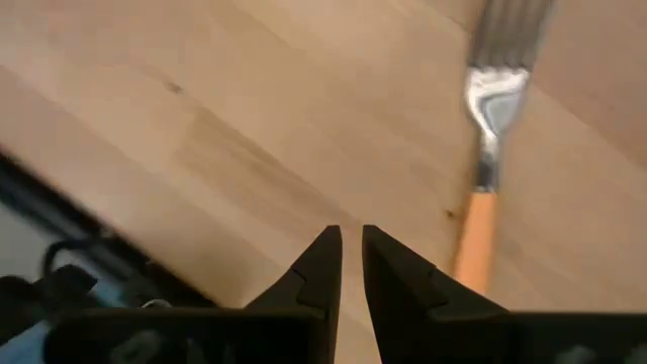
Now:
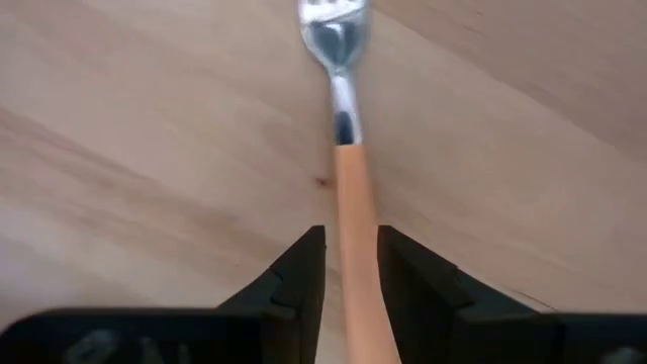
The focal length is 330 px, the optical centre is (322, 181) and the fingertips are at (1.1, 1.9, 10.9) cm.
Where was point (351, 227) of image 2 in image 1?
[470, 257]
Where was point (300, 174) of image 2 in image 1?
[435, 206]
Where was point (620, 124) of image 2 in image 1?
out of view
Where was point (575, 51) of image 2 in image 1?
out of view
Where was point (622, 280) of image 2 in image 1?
out of view
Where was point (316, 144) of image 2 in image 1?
[455, 184]
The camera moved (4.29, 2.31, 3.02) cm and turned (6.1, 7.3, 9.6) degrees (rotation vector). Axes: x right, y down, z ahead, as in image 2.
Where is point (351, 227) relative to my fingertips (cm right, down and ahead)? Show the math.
In image 1: (470, 257)
Lens distortion: small
Corrected for the turn = (470, 257) rotated by (-6.1, -7.3, -9.6) degrees = (438, 268)
Shift in x = 438 − 351 = 87 px
Pixels from centre = 438 − 322 = 116 px
Depth = (focal length × move right − pixels from centre × move ahead) / shift = (330 × 4.29 − 116 × 3.02) / 87 = (1415.7 − 350.32) / 87 = 1065.38 / 87 = 12.2 cm
Right of the camera = (x − centre x) × depth / focal length = (351 − 322) × 12.2 / 330 = 1.1 cm
Down from the camera = (y − centre y) × depth / focal length = (227 − 181) × 12.2 / 330 = 1.7 cm
From the fingertips = (right, down, depth) − fingertips = (1.1, 1.7, 12.2) − (1.1, 1.9, 10.9) = (0.0, -0.2, 1.3) cm
Between the fingers? maybe
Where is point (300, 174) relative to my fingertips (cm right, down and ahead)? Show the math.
In image 1: (435, 206)
Lens distortion: small
Corrected for the turn = (435, 206) rotated by (-6.1, -7.3, -9.6) degrees = (396, 225)
Shift in x = 396 − 300 = 96 px
Pixels from centre = 396 − 322 = 74 px
Depth = (focal length × move right − pixels from centre × move ahead) / shift = (330 × 4.29 − 74 × 3.02) / 96 = (1415.7 − 223.48) / 96 = 1192.22 / 96 = 12.4 cm
Right of the camera = (x − centre x) × depth / focal length = (300 − 322) × 12.4 / 330 = -0.8 cm
Down from the camera = (y − centre y) × depth / focal length = (174 − 181) × 12.4 / 330 = -0.3 cm
From the fingertips = (right, down, depth) − fingertips = (-0.8, -0.3, 12.4) − (1.1, 1.9, 10.9) = (-1.9, -2.2, 1.5) cm
Between the fingers? no
